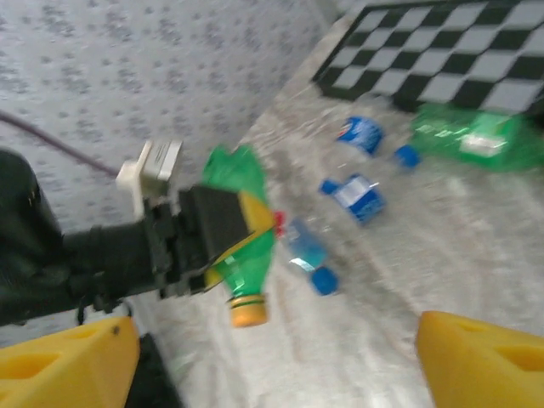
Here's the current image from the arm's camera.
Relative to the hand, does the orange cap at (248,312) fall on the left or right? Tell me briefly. Easy: left.
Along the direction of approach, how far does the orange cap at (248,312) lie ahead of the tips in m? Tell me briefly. 0.13 m in the pointing direction.
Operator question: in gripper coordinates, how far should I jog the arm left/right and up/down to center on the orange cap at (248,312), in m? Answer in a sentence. It's 0.02 m to the left and 0.11 m down.
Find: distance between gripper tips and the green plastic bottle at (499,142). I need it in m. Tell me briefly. 0.34 m away.
